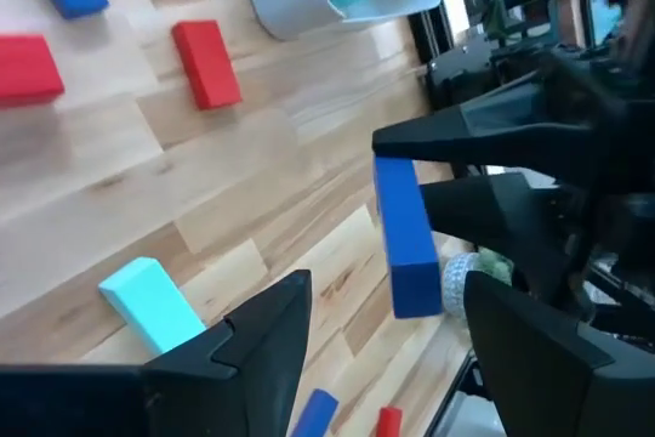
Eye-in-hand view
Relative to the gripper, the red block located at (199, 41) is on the left.
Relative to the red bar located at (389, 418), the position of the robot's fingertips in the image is higher.
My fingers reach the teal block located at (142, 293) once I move 0.143 m left, 0.066 m down and 0.112 m forward.
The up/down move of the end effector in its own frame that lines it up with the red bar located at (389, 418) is 0.308 m down.
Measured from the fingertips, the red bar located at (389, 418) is 0.397 m away.
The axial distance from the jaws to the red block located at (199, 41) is 0.212 m.
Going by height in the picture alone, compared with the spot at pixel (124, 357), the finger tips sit higher.
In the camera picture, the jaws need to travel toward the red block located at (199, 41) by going up.
